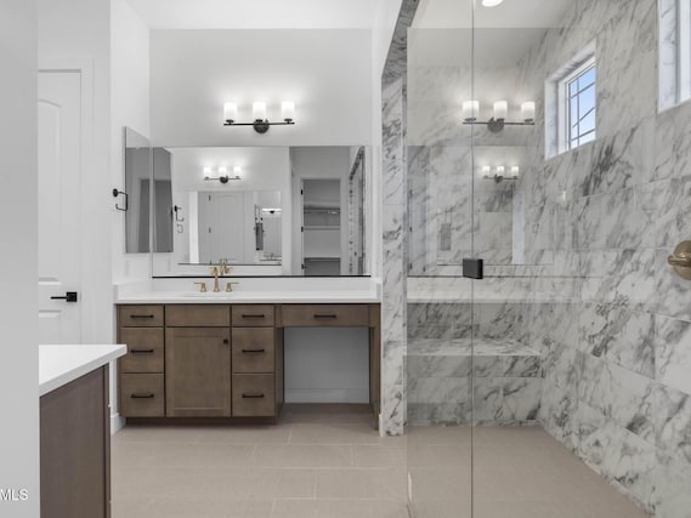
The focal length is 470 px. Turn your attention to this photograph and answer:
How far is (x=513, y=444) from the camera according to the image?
0.96 metres

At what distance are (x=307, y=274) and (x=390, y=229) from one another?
981 millimetres

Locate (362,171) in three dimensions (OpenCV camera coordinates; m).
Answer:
(0.13, -0.68, 3.70)

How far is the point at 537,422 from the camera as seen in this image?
0.84m

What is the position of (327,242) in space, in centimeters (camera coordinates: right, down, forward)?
(-15, -14, 376)

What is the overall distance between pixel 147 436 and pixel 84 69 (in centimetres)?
240

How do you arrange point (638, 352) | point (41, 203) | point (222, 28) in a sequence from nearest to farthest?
point (638, 352)
point (41, 203)
point (222, 28)

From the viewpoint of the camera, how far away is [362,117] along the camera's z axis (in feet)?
12.3

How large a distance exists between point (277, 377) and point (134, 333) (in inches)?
39.1

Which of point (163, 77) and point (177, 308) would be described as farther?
point (163, 77)

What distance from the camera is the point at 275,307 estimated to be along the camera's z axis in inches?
124

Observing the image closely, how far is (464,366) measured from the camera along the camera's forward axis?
1.31 m

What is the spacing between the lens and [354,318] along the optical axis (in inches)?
124

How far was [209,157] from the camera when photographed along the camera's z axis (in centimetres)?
376

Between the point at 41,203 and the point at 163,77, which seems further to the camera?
the point at 163,77

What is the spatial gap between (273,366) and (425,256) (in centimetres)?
178

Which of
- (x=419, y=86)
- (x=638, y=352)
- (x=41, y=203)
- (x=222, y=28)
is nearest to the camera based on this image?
(x=638, y=352)

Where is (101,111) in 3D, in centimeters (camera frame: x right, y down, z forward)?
(-159, -96, 303)

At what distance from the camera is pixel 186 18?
3.48 meters

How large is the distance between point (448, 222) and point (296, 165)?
2.51 meters

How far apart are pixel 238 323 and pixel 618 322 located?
2.78m

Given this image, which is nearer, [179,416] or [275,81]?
[179,416]

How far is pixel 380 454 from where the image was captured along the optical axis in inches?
109
